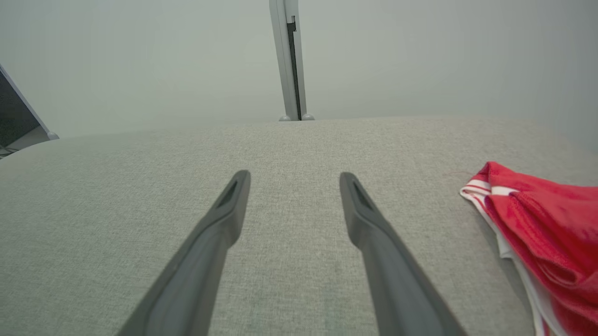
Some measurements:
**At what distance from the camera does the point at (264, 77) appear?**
25.5in

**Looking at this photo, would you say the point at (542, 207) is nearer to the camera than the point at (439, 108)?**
Yes

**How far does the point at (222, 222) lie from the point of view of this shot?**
3.0in

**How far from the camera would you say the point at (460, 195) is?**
8.6in

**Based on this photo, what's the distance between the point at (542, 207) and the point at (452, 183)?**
3.2in

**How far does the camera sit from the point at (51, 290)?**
7.0in

